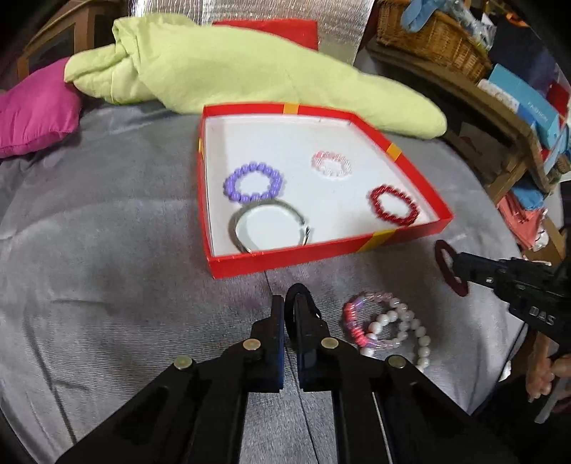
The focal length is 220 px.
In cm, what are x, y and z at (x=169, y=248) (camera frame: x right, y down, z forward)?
(-9.5, 0.3, 16.3)

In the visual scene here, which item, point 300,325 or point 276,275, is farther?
point 276,275

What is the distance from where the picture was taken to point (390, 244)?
0.646 ft

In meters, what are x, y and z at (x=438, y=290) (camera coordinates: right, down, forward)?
(0.156, 0.046, 0.179)

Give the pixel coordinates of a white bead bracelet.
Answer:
[403,328]

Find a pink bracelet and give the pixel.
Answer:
(353, 321)

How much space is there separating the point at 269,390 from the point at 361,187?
0.752 feet

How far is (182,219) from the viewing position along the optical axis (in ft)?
0.599

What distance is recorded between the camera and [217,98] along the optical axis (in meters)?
0.298

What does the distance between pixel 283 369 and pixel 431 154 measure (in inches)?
21.40

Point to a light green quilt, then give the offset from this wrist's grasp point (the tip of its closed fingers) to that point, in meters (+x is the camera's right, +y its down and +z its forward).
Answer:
(250, 71), offset (-0.058, -0.322, 0.146)

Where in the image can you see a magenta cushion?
(36, 111)

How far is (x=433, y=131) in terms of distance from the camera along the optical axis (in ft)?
1.327

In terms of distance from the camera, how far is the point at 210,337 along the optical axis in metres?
0.130

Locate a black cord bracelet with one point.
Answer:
[289, 302]

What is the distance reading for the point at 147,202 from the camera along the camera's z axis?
7.32 inches

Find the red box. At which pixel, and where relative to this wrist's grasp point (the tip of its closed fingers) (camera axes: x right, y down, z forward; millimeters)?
(286,259), offset (1, -24, 28)

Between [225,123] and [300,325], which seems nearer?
[300,325]

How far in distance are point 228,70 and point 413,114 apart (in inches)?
15.63

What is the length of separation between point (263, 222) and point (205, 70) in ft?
0.949

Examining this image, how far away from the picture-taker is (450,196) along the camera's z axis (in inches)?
11.89

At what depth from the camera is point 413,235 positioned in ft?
0.652

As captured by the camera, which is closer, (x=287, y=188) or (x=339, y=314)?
(x=339, y=314)
